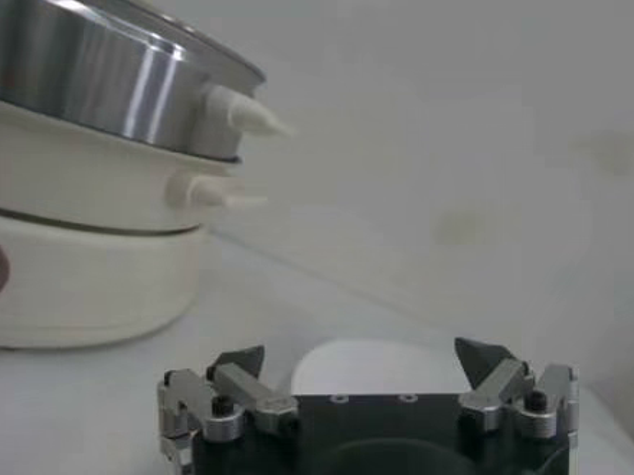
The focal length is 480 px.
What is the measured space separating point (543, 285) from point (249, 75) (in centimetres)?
51.7

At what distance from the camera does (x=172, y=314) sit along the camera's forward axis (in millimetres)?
390

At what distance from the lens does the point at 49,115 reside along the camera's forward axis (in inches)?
10.14

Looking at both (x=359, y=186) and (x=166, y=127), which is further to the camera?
(x=359, y=186)

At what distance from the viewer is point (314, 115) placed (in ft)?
2.271

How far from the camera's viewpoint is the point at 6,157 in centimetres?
25.9

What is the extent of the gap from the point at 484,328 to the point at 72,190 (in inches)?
22.77

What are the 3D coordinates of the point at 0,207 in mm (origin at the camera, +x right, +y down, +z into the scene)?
(-175, -16, 270)

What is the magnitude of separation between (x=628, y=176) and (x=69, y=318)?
26.36 inches

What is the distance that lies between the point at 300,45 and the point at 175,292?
17.79 inches

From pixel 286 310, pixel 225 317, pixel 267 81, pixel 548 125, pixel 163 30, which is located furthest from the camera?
pixel 267 81

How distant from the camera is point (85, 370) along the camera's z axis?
1.047 feet

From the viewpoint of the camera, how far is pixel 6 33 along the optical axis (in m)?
0.241

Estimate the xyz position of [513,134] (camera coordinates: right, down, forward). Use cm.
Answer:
(27.0, -14.1, 63.7)

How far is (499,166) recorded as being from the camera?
0.646m

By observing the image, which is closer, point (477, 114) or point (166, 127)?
point (166, 127)

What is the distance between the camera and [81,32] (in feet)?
0.830

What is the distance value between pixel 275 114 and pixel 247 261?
8.67 inches

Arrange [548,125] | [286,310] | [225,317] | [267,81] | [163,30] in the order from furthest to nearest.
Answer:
[267,81] > [548,125] > [286,310] > [225,317] > [163,30]

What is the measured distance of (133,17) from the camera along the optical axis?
0.263 meters

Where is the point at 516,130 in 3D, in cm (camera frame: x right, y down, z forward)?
(27.3, -14.7, 63.5)

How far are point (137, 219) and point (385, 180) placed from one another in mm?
428
